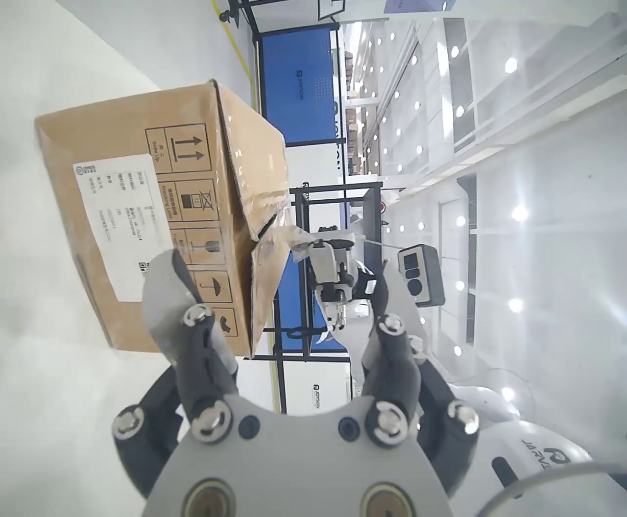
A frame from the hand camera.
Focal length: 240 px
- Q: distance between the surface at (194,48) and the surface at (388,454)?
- about 2.26 metres
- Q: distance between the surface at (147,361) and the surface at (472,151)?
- about 5.27 metres
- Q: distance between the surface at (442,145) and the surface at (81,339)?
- about 5.53 metres
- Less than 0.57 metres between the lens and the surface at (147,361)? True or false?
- true
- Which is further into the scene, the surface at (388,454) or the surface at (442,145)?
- the surface at (442,145)
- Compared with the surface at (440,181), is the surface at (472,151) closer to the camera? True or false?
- true
